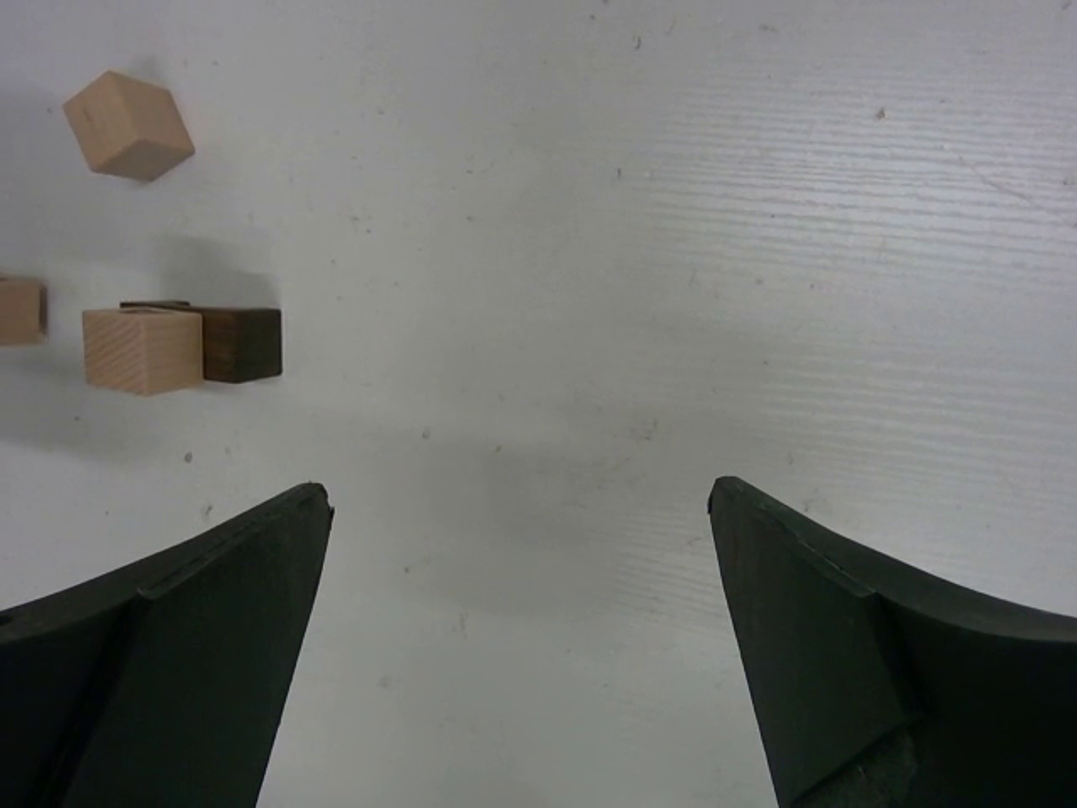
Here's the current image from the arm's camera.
Input: To move the tan block located at <143, 349> toward the middle of the image, do I slide it right or left?
Output: right
Input: To drag the loose cube located at <128, 123> toward the centre of the photo, which way should it be pulled, left or right?
Output: right
Input: Swinging the camera left or right: which one points it more at the tan block located at <143, 349>?
Output: left
